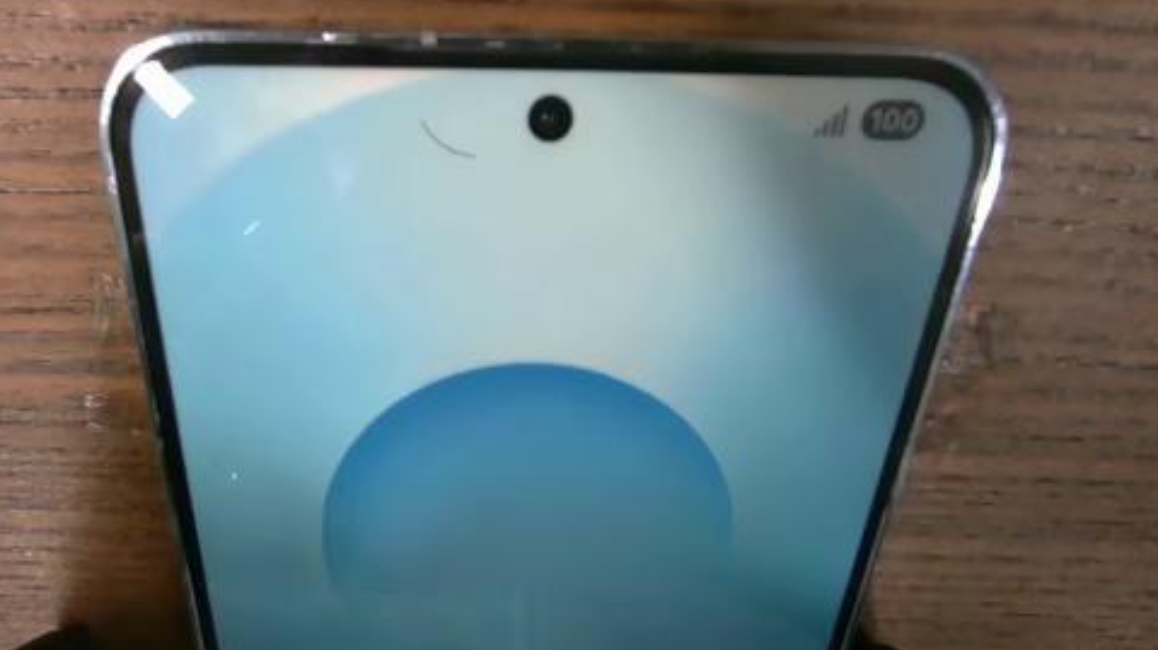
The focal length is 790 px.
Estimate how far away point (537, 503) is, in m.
0.078
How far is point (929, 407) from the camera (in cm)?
8.2
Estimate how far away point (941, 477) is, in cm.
8.6
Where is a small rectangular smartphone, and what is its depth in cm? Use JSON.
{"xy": [549, 276], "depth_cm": 6.8}
